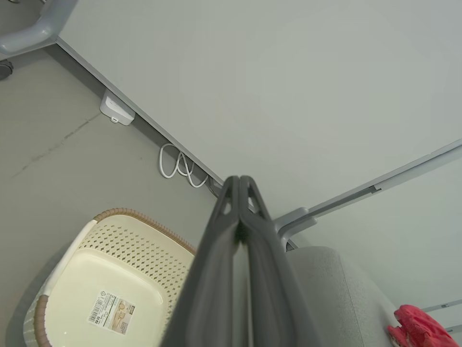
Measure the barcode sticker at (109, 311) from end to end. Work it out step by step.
Physical size ≈ 7.6 cm
Opposite edges: (93, 305), (129, 320)
Size in the image = √((129 - 93)² + (320 - 305)²) = 39 px
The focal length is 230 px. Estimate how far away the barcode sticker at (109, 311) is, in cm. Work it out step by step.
Distance = focal length · physical size / size in the image = 230 · 7.6 / 39 = 44.8 cm
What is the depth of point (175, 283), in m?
0.52
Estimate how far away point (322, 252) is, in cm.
67.2
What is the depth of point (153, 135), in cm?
80.0
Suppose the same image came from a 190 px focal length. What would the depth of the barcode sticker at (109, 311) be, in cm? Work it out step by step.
Distance = focal length · physical size / size in the image = 190 · 7.6 / 39 = 37.0 cm
